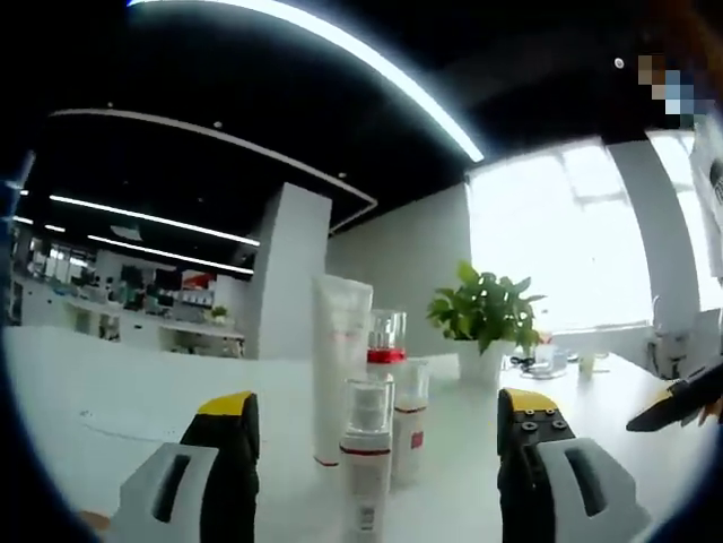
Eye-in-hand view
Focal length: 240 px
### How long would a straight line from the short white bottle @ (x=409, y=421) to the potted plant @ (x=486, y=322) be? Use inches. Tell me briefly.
~20in

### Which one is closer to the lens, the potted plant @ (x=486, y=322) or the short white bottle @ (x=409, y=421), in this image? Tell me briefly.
The short white bottle.

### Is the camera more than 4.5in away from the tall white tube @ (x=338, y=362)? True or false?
true

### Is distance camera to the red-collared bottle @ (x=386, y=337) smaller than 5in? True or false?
false

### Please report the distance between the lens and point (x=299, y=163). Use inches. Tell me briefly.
95in or so.

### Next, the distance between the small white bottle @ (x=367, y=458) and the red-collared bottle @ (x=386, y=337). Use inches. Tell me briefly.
Straight line: 5in.

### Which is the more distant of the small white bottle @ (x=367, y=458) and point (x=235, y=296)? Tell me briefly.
Point (x=235, y=296), by depth.

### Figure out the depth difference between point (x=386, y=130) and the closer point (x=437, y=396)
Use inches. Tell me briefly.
Point (x=386, y=130) sits 61in further back.

